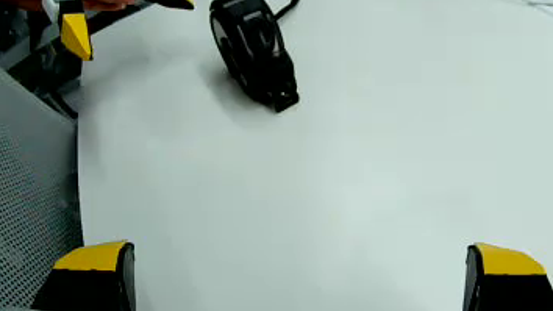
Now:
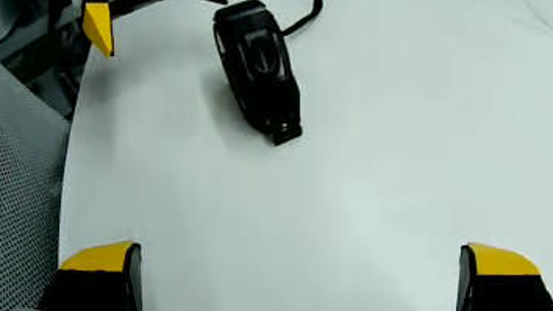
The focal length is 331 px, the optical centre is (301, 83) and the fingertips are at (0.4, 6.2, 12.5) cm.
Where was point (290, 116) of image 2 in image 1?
[288, 85]
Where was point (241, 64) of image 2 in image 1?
[241, 43]
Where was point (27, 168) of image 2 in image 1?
[40, 169]
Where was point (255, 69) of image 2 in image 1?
[254, 45]
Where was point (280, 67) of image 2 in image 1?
[275, 44]
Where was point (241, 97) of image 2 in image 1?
[242, 75]
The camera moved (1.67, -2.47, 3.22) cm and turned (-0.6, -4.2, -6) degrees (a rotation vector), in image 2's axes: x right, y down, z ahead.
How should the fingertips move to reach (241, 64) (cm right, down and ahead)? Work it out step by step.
In image 1: (241, 43)
Lens distortion: small
Corrected for the turn = (241, 43) rotated by (0.6, 4.2, 6) degrees = (270, 35)
Disparity in x = 270 - 241 = 29 px
Pixels from centre = 270 - 301 = -31 px
Depth = (focal length * move right - pixels from centre * move ahead) / disparity = (331 * 1.67 - (-31) * 3.22) / 29 = (552.77 - (-99.82)) / 29 = 652.59 / 29 = 22.5 cm
Right of the camera = (x - centre x) * depth / focal length = (241 - 301) * 22.5 / 331 = -4.1 cm
Down from the camera = (y - centre y) * depth / focal length = (64 - 83) * 22.5 / 331 = -1.3 cm
From the fingertips = (right, down, depth) - fingertips = (-4.1, -1.3, 22.5) - (0.4, 6.2, 12.5) = (-4.5, -7.5, 10.0) cm
Would the fingertips close on that exact spot? no
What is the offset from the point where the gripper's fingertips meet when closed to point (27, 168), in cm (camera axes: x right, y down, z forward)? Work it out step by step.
In image 1: (40, 169)
Lens distortion: too large to triangulate
Depth by eye: about 21.2 cm
Right of the camera: about -24.4 cm
Down from the camera: about 7.5 cm
From the fingertips = (right, down, depth) - fingertips = (-24.4, 7.5, 21.2) - (0.4, 6.2, 12.5) = (-24.8, 1.3, 8.7) cm
Would the fingertips close on that exact spot? no
